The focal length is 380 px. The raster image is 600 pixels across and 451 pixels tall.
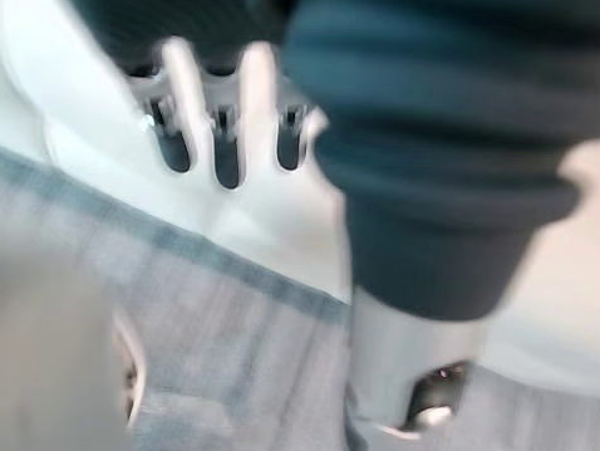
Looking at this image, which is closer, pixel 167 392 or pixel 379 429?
pixel 379 429

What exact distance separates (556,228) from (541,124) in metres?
0.270

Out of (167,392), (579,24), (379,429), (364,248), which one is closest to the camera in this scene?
(579,24)

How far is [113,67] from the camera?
0.315 ft

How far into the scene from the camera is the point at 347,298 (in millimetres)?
462

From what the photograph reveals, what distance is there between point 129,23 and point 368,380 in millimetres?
83

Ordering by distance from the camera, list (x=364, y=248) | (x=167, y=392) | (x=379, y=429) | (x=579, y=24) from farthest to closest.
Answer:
(x=167, y=392) → (x=379, y=429) → (x=364, y=248) → (x=579, y=24)

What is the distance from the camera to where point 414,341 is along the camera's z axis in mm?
70

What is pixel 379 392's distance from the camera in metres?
0.083

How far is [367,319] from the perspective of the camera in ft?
0.241

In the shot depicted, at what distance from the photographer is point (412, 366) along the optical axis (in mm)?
75

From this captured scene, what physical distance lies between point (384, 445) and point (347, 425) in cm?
3.5

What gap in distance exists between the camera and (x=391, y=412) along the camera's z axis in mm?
86

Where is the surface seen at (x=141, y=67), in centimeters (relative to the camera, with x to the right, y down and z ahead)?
(-4.0, -3.9, 9.7)

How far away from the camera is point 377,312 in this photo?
71 millimetres

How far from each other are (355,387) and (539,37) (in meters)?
0.076

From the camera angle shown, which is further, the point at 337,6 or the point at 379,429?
the point at 379,429

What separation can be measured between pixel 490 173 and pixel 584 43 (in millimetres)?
16

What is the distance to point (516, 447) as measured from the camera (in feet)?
2.426

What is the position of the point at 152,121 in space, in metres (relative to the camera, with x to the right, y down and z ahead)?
(-0.056, -0.039, 0.145)

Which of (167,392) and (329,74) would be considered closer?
(329,74)

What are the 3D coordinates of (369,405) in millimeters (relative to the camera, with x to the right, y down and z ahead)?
(16, 42, 86)

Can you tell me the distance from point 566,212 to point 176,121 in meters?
0.129
